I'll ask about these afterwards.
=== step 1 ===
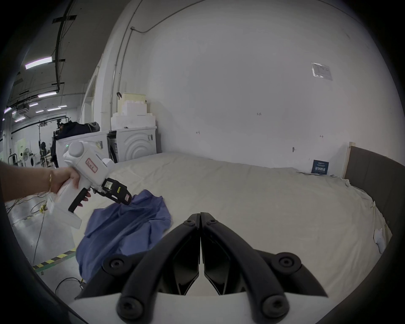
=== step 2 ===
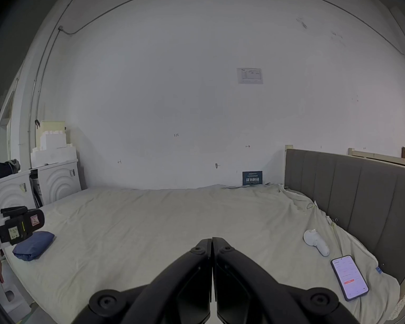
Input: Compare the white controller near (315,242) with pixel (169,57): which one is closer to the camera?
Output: The white controller near (315,242).
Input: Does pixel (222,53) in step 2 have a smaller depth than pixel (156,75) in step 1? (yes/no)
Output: Yes.
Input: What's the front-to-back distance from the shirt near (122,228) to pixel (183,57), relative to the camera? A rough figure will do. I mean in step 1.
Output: 870 mm.
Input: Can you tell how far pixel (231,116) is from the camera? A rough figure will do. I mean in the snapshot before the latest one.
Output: 1074 mm.
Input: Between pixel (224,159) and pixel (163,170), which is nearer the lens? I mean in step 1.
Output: Pixel (163,170).
